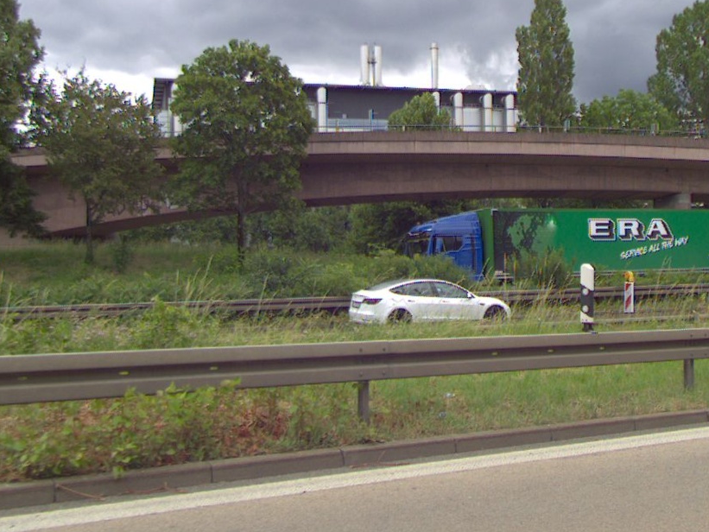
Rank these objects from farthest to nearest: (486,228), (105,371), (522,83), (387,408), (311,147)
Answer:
(522,83) → (311,147) → (486,228) → (387,408) → (105,371)

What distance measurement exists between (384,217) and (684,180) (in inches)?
862

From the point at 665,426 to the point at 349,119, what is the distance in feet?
140

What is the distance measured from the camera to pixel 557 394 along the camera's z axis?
8.30 metres

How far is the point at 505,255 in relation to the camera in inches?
1144

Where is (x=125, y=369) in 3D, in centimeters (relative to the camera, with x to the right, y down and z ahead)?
(-160, 69, 598)

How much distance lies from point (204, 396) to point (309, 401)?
156 cm

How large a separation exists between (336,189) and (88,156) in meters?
14.8

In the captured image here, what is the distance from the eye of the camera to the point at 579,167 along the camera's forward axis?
5067 centimetres

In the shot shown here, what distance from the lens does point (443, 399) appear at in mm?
7812

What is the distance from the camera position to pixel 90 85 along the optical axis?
138ft

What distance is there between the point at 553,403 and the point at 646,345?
1553 millimetres

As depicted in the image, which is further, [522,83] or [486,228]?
[522,83]

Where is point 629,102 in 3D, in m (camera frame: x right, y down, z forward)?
(21.61, -12.38, 66.56)

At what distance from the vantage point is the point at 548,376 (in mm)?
8861

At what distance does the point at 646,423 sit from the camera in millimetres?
7551

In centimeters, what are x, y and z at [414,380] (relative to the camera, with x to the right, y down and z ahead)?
(63, 114, 881)

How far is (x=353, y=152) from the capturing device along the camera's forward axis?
5057cm

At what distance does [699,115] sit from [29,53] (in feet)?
186

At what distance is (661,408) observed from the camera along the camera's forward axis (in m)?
7.92

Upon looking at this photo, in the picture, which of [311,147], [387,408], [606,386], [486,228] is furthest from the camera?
[311,147]

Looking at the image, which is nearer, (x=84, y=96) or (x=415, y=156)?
(x=84, y=96)

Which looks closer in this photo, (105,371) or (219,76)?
(105,371)
